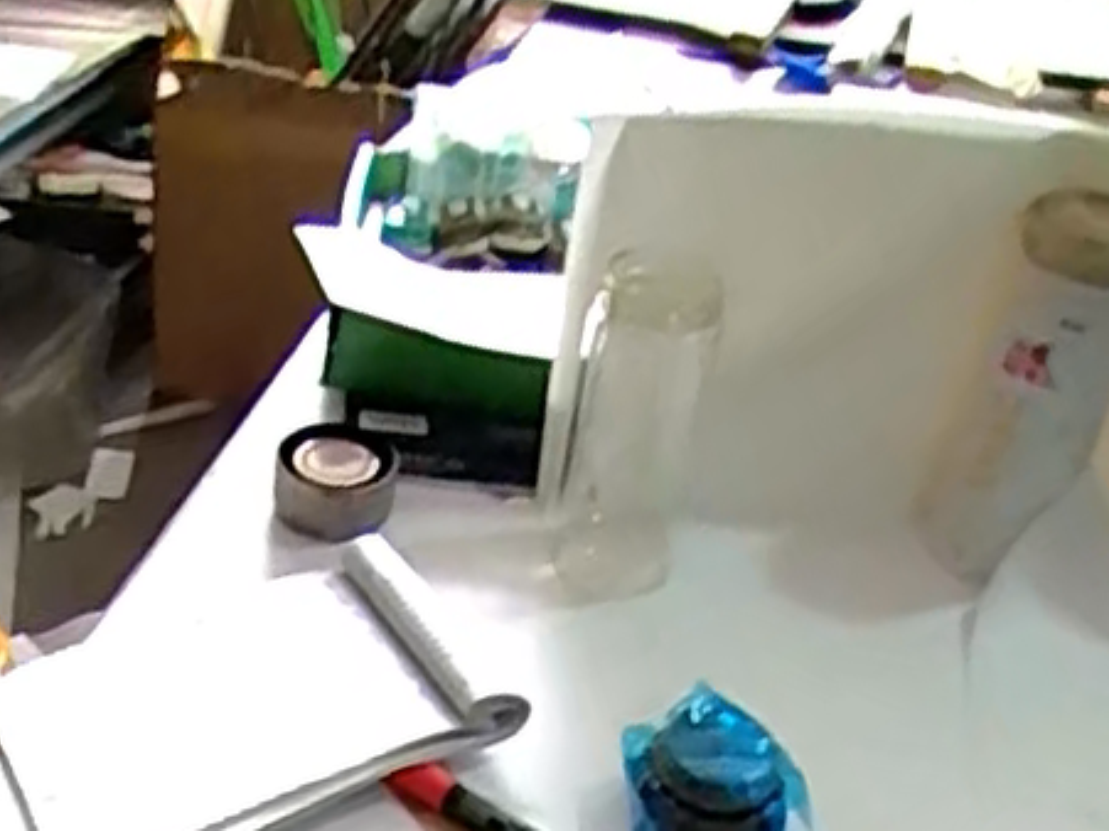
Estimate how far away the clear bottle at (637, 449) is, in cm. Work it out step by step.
Opposite edges: (671, 260), (596, 601)
Real span ≈ 17.3 cm
Span in pixels = √((671 - 596)² + (601 - 260)²) = 349 px
Focal length ≈ 1560 px
Depth = focal length × real span / span in pixels = 1560 × 17.3 / 349 = 77.3 cm
